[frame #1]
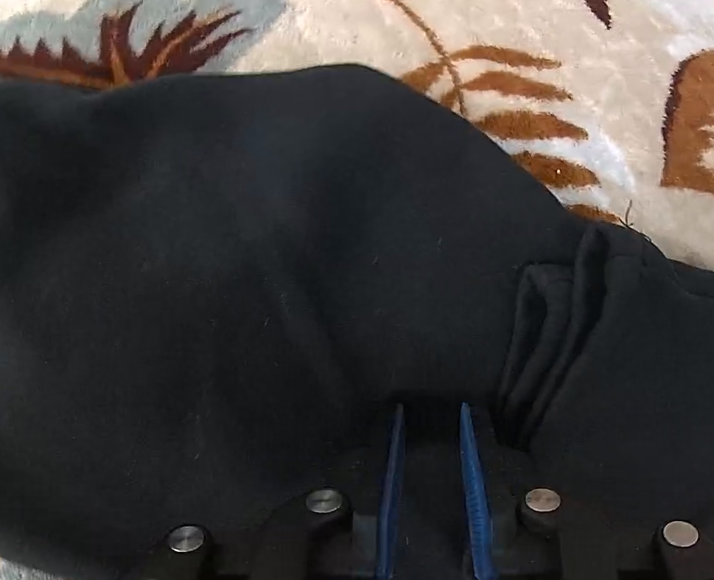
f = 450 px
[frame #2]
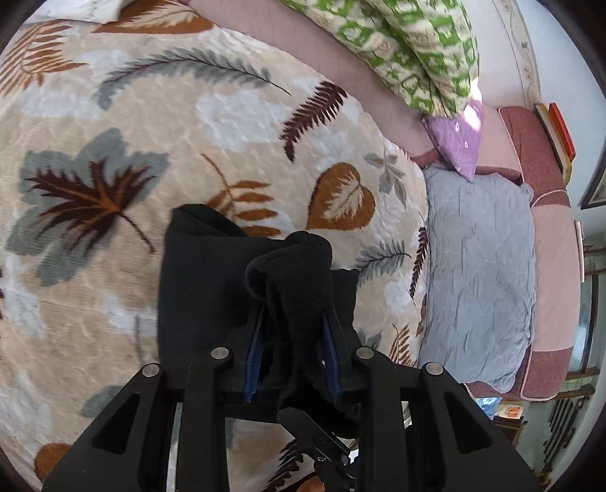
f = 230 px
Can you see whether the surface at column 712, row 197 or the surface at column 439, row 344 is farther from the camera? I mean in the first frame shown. I'd go with the surface at column 712, row 197.
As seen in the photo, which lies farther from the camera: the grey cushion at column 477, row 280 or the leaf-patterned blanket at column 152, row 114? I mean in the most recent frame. The grey cushion, I'd say.
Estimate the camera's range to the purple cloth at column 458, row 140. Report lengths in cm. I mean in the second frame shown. The depth is 41.8 centimetres.
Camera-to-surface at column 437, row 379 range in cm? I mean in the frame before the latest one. Close to 12.1 centimetres.
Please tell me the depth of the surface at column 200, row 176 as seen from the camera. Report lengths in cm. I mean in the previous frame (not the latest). The camera is 11.7 centimetres from the surface at column 200, row 176.
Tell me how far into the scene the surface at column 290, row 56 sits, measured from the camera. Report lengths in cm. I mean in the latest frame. 28.3 centimetres or so.
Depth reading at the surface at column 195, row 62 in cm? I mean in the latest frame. Approximately 19.5 centimetres.
